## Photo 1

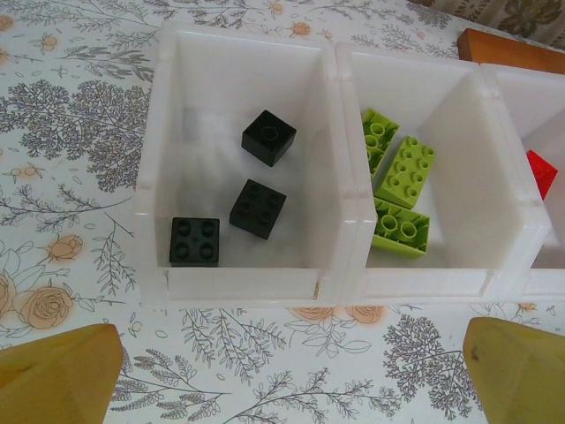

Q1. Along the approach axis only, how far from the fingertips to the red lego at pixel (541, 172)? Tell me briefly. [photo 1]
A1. The red lego at pixel (541, 172): 230 mm.

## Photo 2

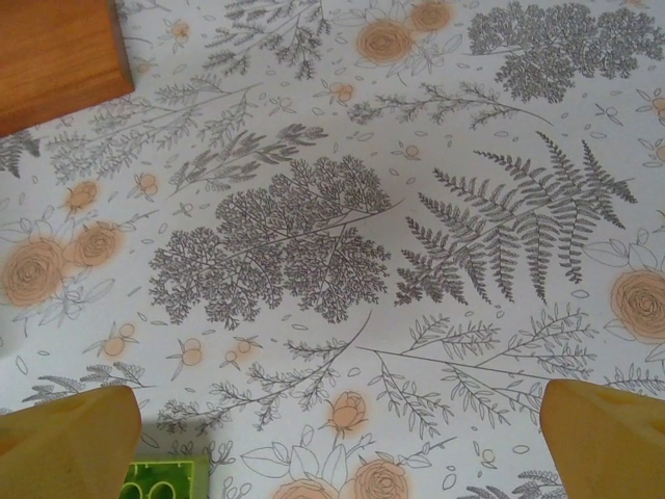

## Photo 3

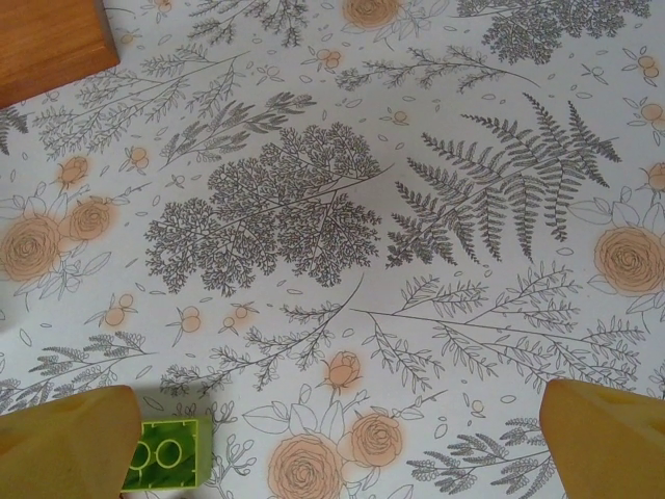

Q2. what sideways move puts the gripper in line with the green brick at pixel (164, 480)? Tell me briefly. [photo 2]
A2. About 82 mm left, I think.

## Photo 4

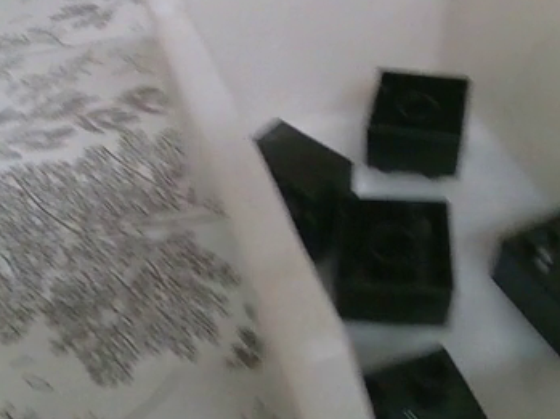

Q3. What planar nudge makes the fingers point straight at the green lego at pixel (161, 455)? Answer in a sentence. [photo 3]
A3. That's 87 mm left and 106 mm down.

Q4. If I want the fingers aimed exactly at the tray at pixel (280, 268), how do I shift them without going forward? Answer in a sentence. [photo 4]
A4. Correction is 4 mm right and 6 mm up.

